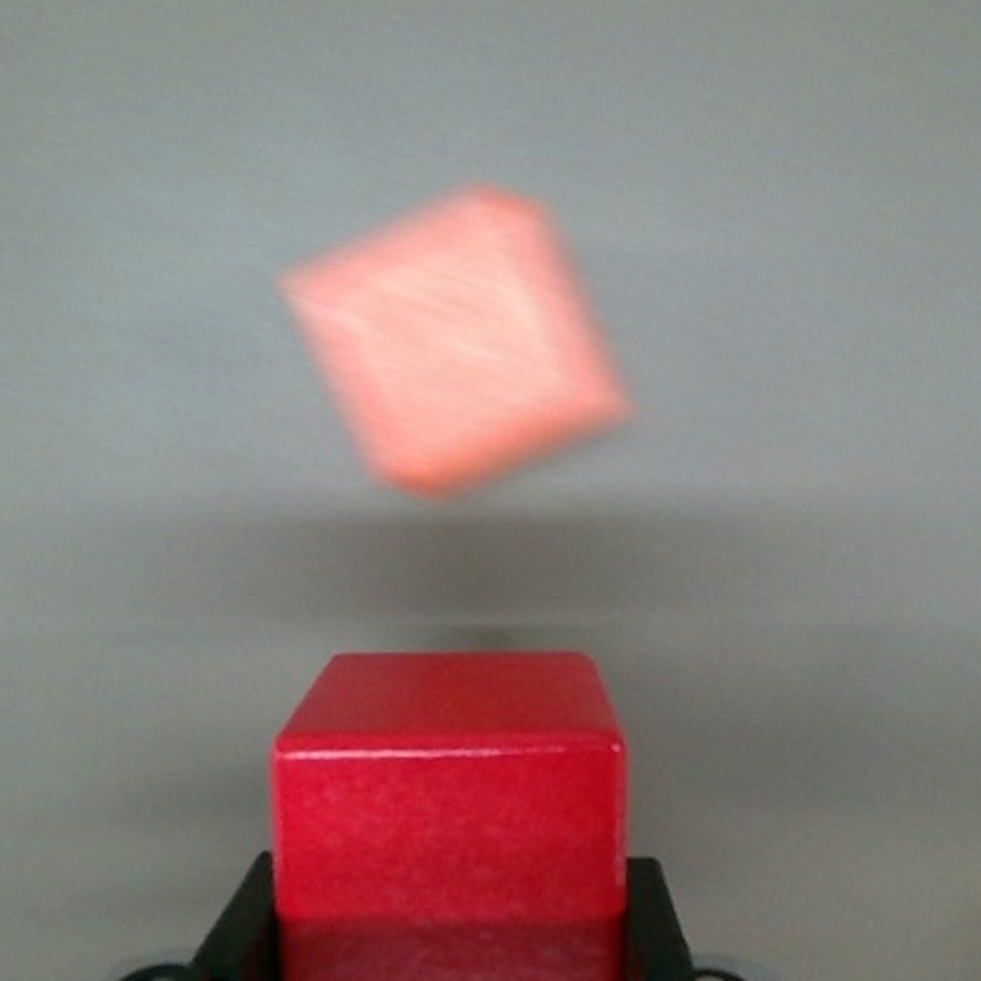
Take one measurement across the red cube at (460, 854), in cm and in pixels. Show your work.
Real size ≈ 5.1 cm
Opposite edges: (273, 854), (624, 854)
Size in the image = 624 - 273 = 351 px
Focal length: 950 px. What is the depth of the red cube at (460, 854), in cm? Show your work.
Distance = focal length × real size / size in the image = 950 × 5.1 / 351 = 13.8 cm
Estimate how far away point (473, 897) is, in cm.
13.7
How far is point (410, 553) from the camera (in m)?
0.251
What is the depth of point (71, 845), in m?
0.255
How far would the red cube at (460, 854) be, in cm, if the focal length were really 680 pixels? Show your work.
Distance = focal length × real size / size in the image = 680 × 5.1 / 351 = 9.9 cm
